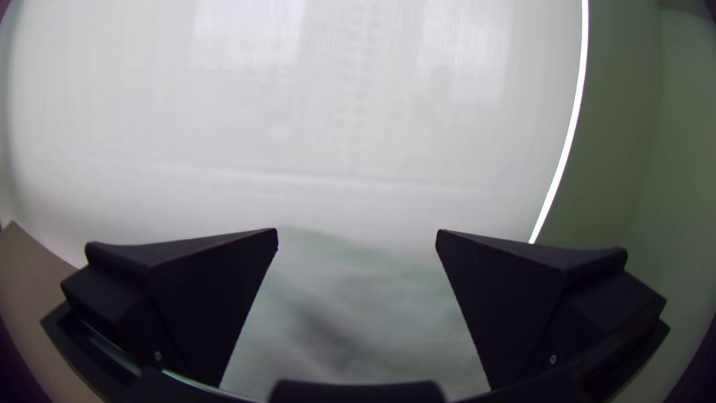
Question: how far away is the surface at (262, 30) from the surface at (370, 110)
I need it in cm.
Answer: 18.2 centimeters

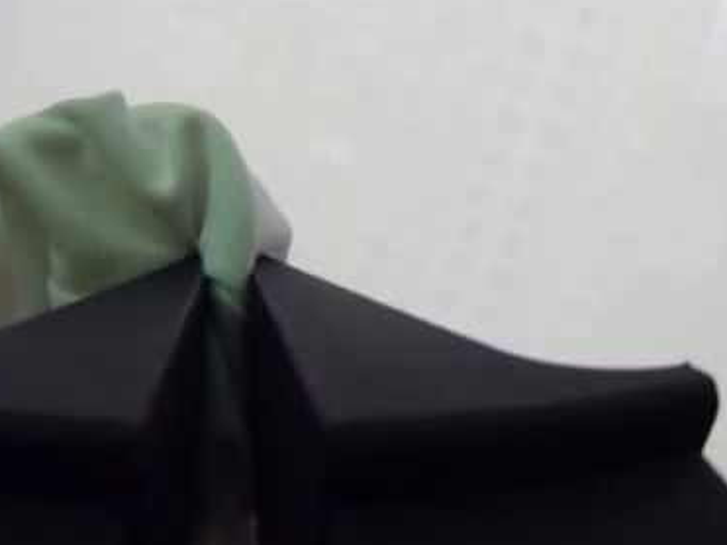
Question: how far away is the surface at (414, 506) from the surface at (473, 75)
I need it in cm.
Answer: 49.8 centimeters

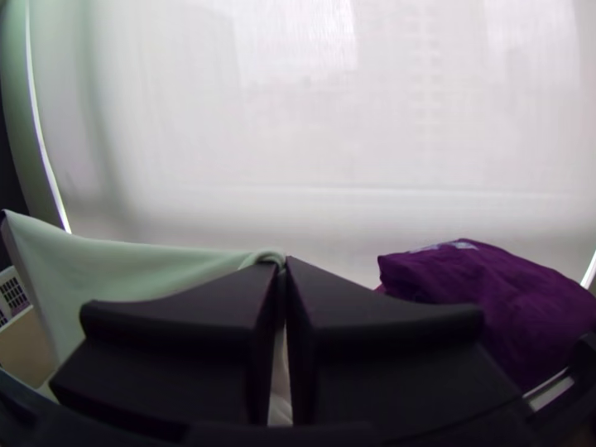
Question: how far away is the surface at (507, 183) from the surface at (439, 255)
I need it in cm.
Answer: 26.9 centimeters

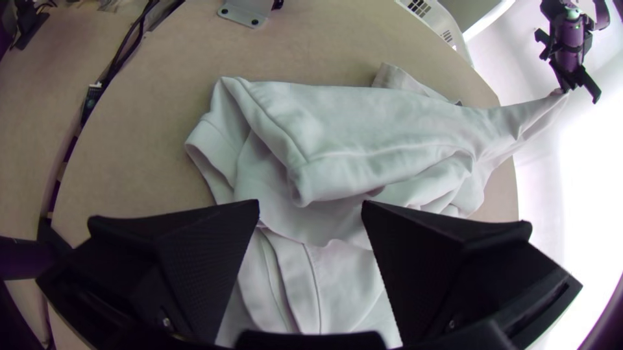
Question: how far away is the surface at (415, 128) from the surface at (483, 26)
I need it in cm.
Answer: 96.9 centimeters

